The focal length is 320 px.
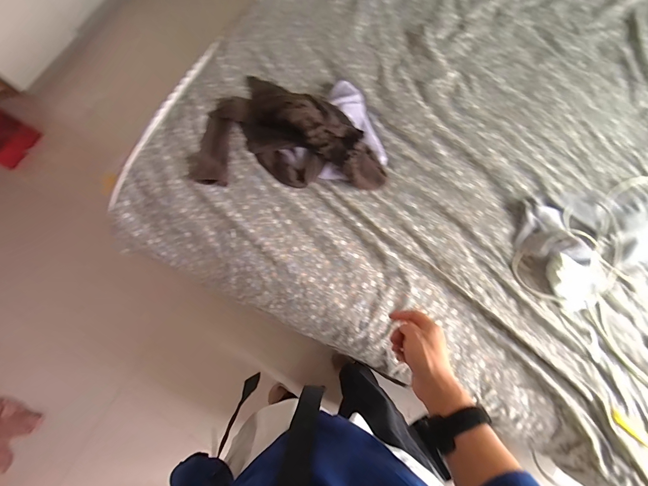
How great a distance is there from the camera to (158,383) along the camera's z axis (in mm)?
1430

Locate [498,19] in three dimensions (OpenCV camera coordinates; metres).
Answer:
(0.541, -0.695, 0.986)

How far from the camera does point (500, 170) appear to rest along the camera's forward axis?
0.813m

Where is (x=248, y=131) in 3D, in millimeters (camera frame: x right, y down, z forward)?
(-210, -310, 886)

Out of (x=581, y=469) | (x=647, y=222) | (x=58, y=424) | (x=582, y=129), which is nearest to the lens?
(x=581, y=469)

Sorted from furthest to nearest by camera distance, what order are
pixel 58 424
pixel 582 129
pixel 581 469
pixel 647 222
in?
pixel 58 424 → pixel 582 129 → pixel 647 222 → pixel 581 469

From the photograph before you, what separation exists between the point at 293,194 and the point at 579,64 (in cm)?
92.0

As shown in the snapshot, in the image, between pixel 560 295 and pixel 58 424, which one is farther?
pixel 58 424

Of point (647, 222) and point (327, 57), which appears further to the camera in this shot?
point (327, 57)

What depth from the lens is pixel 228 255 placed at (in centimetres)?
81.5

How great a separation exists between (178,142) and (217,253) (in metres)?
0.331

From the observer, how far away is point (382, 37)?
0.958m

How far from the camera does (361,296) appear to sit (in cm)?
74.6

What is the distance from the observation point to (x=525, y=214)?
0.783m

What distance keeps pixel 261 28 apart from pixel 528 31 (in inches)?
32.17

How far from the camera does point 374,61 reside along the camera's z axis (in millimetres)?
936

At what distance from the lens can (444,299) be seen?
749 millimetres

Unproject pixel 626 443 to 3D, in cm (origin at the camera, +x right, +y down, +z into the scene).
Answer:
(61.6, 40.7, 64.6)

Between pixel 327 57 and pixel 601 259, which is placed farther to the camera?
pixel 327 57

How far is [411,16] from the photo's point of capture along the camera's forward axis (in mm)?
977

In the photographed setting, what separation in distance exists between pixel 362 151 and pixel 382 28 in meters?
0.467

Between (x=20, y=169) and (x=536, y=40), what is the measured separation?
2.657 metres

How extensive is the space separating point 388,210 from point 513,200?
309mm
